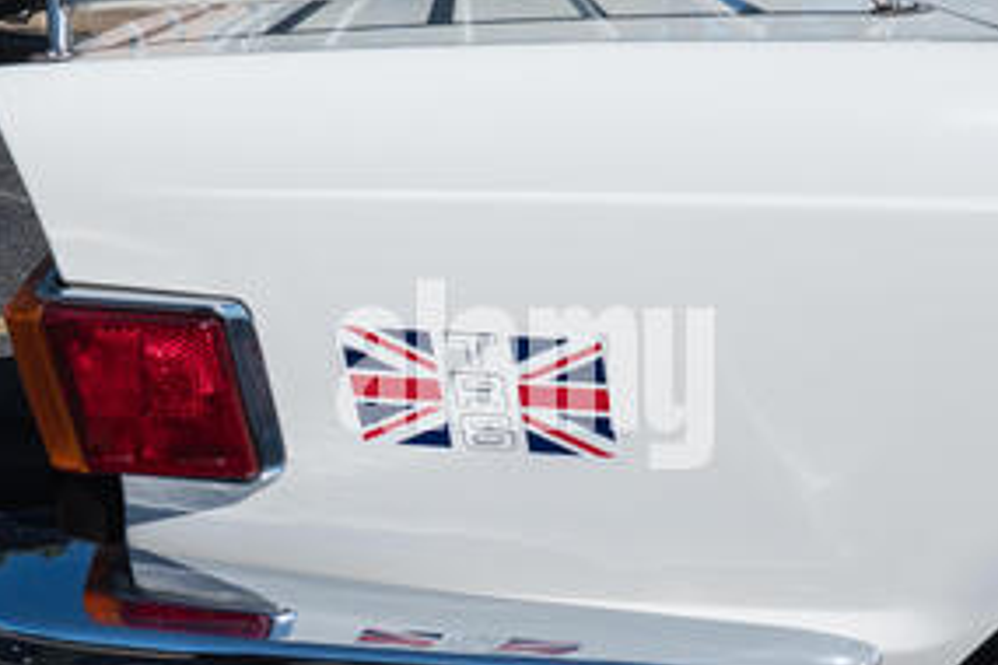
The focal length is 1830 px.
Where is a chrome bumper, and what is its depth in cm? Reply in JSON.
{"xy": [358, 659], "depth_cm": 117.7}
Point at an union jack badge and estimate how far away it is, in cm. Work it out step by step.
Location: (481, 390)
Opposite edges: (348, 376), (611, 407)
Size in the image = √((611 − 348)² + (407 − 376)²) = 265 px
Real size ≈ 16.7 cm
Distance = focal length × real size / size in the image = 1830 × 16.7 / 265 = 115.3 cm
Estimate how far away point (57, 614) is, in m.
1.209
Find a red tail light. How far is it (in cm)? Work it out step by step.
Location: (134, 390)
Opposite edges: (12, 337), (257, 449)
Size in the image = √((257 − 12)² + (449 − 337)²) = 269 px
Real size ≈ 17.5 cm
Distance = focal length × real size / size in the image = 1830 × 17.5 / 269 = 119.1 cm
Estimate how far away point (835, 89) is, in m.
1.118
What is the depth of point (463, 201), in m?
1.127
